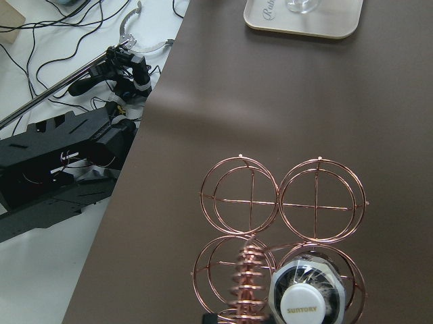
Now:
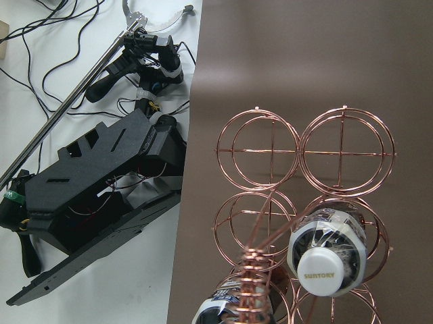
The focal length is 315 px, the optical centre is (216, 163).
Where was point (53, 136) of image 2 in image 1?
[32, 115]
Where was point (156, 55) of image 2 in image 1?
[131, 69]
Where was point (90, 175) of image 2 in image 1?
[46, 147]
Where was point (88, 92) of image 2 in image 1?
[71, 86]
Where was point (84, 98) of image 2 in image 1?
[67, 91]
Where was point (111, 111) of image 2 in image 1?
[86, 106]
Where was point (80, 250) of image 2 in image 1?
[19, 208]
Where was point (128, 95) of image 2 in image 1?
[102, 96]
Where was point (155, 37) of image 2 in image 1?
[132, 55]
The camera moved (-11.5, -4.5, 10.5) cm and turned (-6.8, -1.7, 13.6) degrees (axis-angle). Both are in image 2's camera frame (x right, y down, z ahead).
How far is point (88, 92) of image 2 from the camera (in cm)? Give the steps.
Same point in image 1: (71, 86)
Lens distortion: small
Without the rotation = (71, 86) rotated by (6.8, 1.7, -13.6) degrees = (59, 83)
Parallax in x = 59 - 88 = -29 px
Pixels from centre = 59 - 216 = -157 px
Depth = (focal length * move right - pixels from centre * move ahead) / parallax = (315 * (-11.5) - (-157) * 10.5) / (-29) = (-3622.5 - (-1648.5)) / (-29) = -1974 / (-29) = 68.1 cm
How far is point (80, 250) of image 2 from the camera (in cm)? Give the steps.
Same point in image 1: (19, 208)
Lens distortion: small
Without the rotation = (19, 208) rotated by (6.8, 1.7, -13.6) degrees = (46, 212)
Parallax in y = 212 - 250 = -38 px
Pixels from centre = 212 - 163 = 49 px
Depth = (focal length * move down - pixels from centre * move ahead) / parallax = (315 * (-4.5) - 49 * 10.5) / (-38) = (-1417.5 - 514.5) / (-38) = -1932 / (-38) = 50.8 cm
